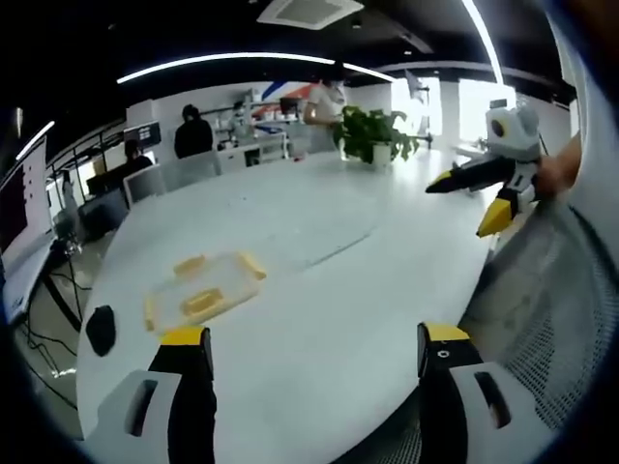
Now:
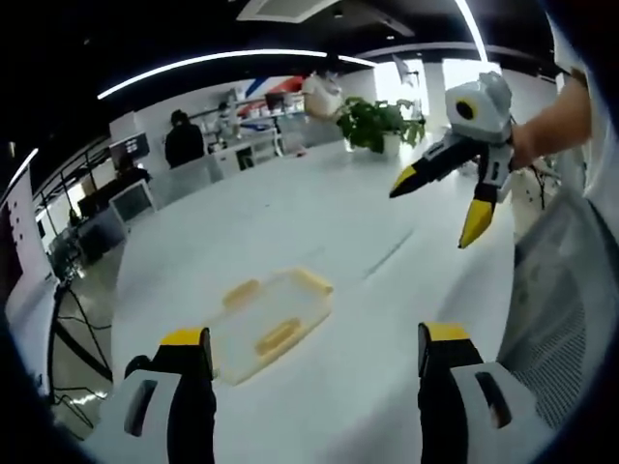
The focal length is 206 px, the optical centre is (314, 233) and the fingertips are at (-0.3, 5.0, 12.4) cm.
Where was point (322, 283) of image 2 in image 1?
[255, 268]
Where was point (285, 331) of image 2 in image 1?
[206, 299]
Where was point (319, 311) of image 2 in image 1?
[246, 290]
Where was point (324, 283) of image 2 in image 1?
[257, 268]
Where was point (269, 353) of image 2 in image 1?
[193, 315]
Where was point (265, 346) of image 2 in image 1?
[188, 308]
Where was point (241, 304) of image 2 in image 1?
[189, 274]
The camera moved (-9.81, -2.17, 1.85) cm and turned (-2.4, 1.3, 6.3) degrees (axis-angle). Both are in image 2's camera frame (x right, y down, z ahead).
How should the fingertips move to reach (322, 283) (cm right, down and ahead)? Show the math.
Same point in image 1: (255, 268)
Lens distortion: small
Without the rotation = (255, 268) rotated by (2.4, -1.3, -6.3) degrees = (254, 266)
Disparity in x = 254 - 322 = -68 px
Pixels from centre = 254 - 314 = -60 px
Depth = (focal length * move right - pixels from centre * move ahead) / disparity = (206 * (-9.81) - (-60) * 1.85) / (-68) = (-2020.86 - (-111)) / (-68) = -1909.86 / (-68) = 28.1 cm
Right of the camera ~ 1.1 cm
Down from the camera ~ 7.1 cm
Offset = (right, down, depth) - fingertips = (1.1, 7.1, 28.1) - (-0.3, 5.0, 12.4) = (1.4, 2.1, 15.7) cm
Would the fingertips close on that exact spot? no
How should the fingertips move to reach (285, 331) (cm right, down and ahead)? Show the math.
Same point in image 1: (206, 299)
Lens distortion: too large to triangulate
Depth by eye ~ 20.2 cm
Right of the camera ~ -3.1 cm
Down from the camera ~ 10.5 cm
Offset = (right, down, depth) - fingertips = (-3.1, 10.5, 20.2) - (-0.3, 5.0, 12.4) = (-2.8, 5.5, 7.8) cm
Would the fingertips close on that exact spot? no
